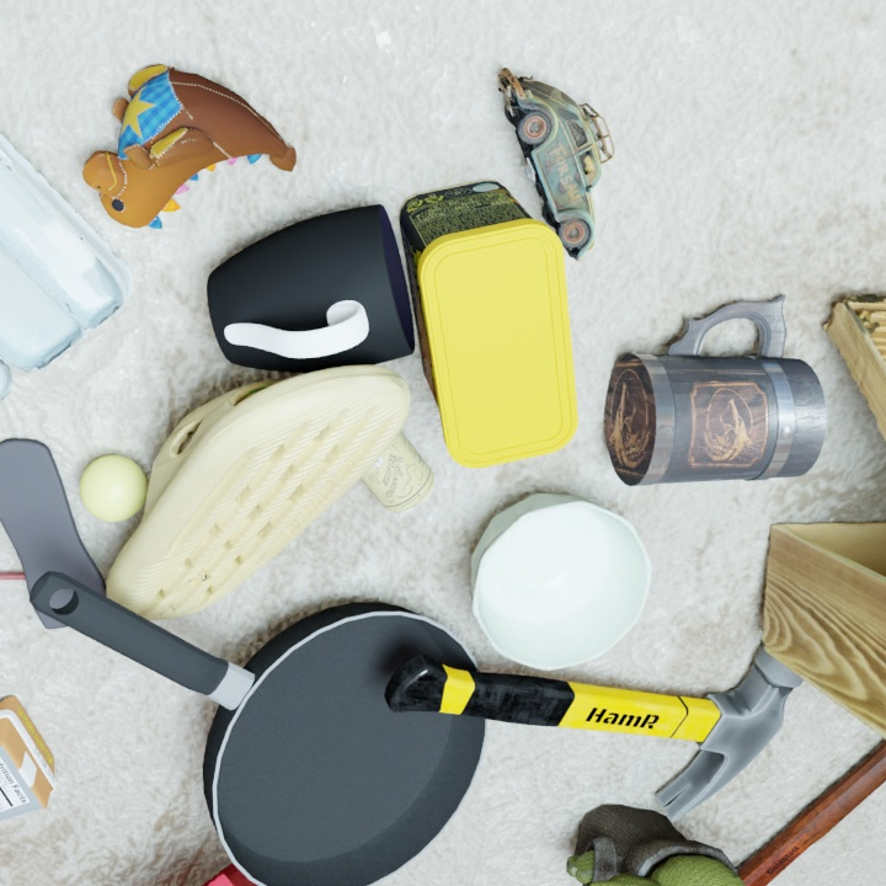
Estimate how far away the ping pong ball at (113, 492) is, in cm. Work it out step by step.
Edge pixels: (113, 453), (113, 523)
Actual size across the line of sight ≈ 4.2 cm
Size in pixels = 523 − 453 = 70 px
Focal length ≈ 1130 px
Distance = focal length × actual size ÷ size in pixels = 1130 × 4.2 ÷ 70 = 67.8 cm
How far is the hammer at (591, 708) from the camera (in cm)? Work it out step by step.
Edge pixels: (386, 690), (800, 682)
Actual size across the line of sight ≈ 29.0 cm
Size in pixels = √((800 − 386)² + (690 − 682)²) = 414 px
Distance = focal length × actual size ÷ size in pixels = 1130 × 29.0 ÷ 414 = 79.2 cm
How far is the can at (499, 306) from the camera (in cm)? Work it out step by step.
Edge pixels: (472, 182), (519, 459)
Actual size across the line of sight ≈ 15.5 cm
Size in pixels = √((519 − 472)² + (459 − 182)²) = 281 px
Distance = focal length × actual size ÷ size in pixels = 1130 × 15.5 ÷ 281 = 62.3 cm
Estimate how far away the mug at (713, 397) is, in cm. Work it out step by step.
Edge pixels: (605, 403), (825, 405)
Actual size across the line of sight ≈ 13.4 cm
Size in pixels = √((825 − 605)² + (405 − 403)²) = 220 px
Distance = focal length × actual size ÷ size in pixels = 1130 × 13.4 ÷ 220 = 68.8 cm
